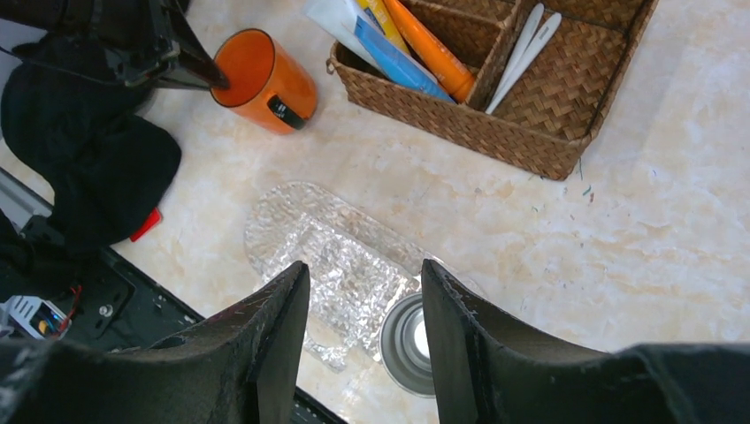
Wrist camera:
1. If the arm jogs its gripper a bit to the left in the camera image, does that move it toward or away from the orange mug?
toward
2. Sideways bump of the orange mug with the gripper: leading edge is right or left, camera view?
left
